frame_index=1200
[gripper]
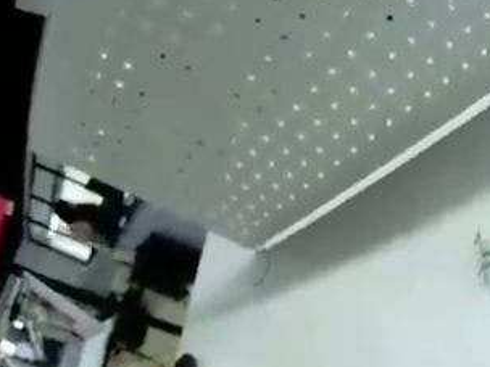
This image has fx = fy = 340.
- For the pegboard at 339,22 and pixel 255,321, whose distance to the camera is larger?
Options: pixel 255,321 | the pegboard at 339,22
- pixel 255,321
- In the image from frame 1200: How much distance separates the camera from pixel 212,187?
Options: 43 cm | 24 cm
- 43 cm
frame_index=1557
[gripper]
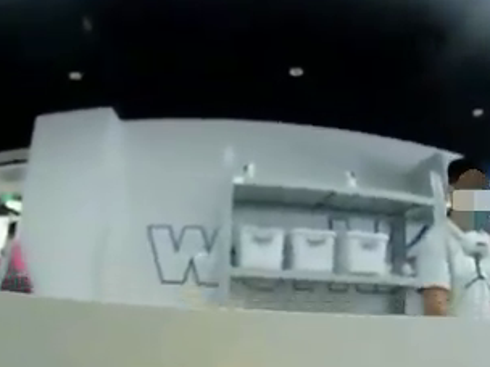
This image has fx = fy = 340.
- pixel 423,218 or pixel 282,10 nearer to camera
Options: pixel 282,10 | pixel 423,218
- pixel 282,10
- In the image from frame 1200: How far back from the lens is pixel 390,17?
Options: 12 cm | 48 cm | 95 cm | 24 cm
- 24 cm
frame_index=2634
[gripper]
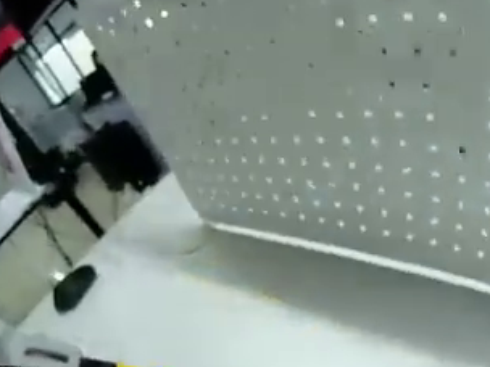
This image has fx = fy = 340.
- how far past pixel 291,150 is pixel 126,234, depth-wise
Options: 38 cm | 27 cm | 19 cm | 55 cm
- 27 cm
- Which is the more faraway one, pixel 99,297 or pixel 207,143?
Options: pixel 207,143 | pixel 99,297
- pixel 99,297
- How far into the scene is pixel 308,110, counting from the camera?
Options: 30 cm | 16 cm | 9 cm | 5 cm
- 30 cm
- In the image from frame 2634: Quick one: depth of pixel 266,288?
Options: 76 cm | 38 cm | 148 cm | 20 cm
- 38 cm
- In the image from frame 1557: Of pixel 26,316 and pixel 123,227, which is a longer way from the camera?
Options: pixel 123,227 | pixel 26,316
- pixel 123,227
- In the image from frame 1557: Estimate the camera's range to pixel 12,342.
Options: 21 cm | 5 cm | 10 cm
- 10 cm
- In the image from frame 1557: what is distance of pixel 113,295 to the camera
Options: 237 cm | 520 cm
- 237 cm
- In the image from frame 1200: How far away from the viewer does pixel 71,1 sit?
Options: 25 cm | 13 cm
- 25 cm
